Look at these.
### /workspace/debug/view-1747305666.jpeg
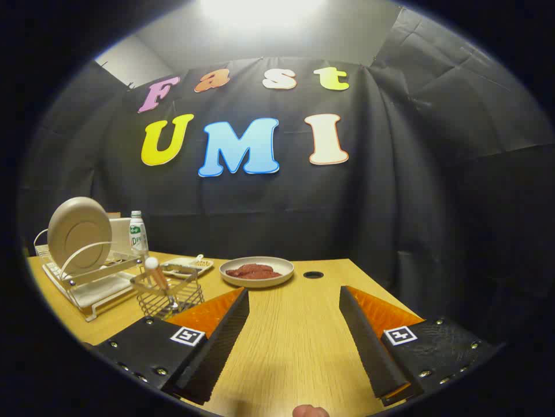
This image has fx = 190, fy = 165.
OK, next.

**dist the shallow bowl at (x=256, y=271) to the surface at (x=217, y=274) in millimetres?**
Somewhere around 115 mm.

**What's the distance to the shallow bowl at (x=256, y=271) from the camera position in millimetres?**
The camera is 476 mm from the shallow bowl at (x=256, y=271).

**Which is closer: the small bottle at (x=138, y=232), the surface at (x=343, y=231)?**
That would be the small bottle at (x=138, y=232).

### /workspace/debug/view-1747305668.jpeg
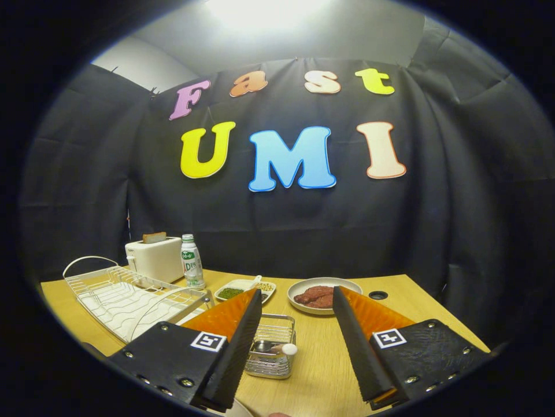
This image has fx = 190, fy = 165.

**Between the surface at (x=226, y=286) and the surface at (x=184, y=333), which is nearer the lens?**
The surface at (x=184, y=333) is the nearer one.

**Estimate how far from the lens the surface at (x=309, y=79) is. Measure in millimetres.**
Roughly 738 mm from the viewpoint.

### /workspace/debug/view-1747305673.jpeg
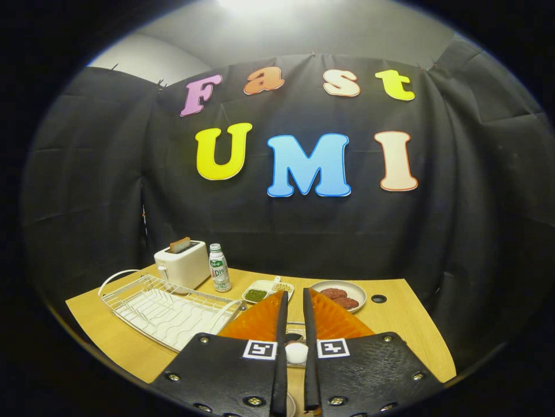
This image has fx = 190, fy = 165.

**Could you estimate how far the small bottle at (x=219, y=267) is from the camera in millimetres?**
Roughly 569 mm.

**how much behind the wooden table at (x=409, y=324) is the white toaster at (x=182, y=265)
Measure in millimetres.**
The white toaster at (x=182, y=265) is farther by 209 mm.

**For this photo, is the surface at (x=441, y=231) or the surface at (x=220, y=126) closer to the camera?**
I'd say the surface at (x=441, y=231).

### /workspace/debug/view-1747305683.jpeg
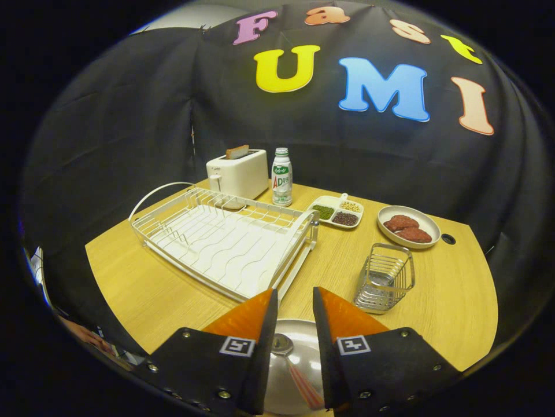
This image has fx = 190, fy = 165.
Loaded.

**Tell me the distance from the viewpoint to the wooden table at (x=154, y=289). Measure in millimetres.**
282 mm from the camera.

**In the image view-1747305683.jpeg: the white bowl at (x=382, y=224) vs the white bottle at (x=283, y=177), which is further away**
It would be the white bottle.

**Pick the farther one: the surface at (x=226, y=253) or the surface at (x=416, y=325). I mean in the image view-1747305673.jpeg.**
The more distant is the surface at (x=226, y=253).

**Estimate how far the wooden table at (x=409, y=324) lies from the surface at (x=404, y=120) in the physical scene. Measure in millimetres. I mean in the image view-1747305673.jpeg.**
Estimated: 897 mm.

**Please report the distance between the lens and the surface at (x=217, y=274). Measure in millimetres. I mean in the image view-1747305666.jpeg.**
I'd estimate 479 mm.

